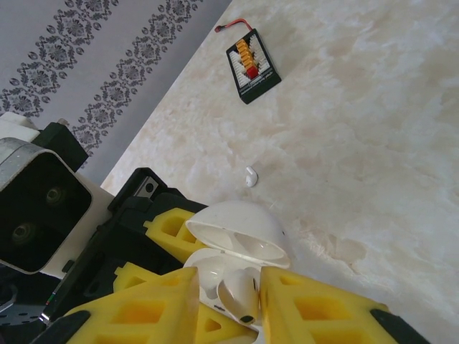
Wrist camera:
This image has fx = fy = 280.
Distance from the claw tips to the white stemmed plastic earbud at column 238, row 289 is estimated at 5 mm.
